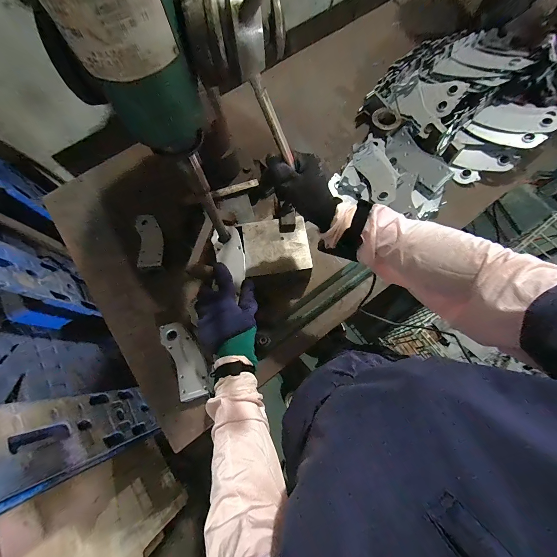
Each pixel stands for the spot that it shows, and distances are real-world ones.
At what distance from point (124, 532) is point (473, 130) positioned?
1416 mm

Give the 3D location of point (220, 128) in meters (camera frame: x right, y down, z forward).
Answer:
(-0.112, -0.291, 0.516)

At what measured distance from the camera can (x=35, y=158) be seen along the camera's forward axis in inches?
41.48

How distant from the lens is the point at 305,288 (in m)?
0.601

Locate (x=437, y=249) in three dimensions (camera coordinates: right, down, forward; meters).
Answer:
(0.188, -0.035, 0.315)

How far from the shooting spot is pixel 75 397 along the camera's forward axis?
1.958 ft

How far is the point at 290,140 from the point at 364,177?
24.6cm

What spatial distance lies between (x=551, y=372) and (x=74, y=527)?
0.941m

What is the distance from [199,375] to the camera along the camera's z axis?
0.557 m

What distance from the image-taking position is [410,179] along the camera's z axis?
2.227ft

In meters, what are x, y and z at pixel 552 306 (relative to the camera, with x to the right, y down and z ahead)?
(0.245, 0.025, 0.238)

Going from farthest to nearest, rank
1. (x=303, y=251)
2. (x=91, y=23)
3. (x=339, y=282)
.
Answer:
1. (x=339, y=282)
2. (x=303, y=251)
3. (x=91, y=23)

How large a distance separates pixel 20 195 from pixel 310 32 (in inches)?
54.65

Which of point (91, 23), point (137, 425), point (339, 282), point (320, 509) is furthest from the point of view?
point (137, 425)

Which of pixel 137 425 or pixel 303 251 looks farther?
pixel 137 425

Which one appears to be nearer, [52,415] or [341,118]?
[52,415]

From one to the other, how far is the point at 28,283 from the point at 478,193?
1.203 m

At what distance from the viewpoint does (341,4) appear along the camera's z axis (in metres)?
1.293

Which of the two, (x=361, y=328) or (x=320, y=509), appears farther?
(x=361, y=328)

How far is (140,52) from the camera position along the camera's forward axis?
194mm

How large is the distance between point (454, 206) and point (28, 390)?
1215mm

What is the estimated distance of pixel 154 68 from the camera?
8.17 inches

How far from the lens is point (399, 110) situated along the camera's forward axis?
75.6cm
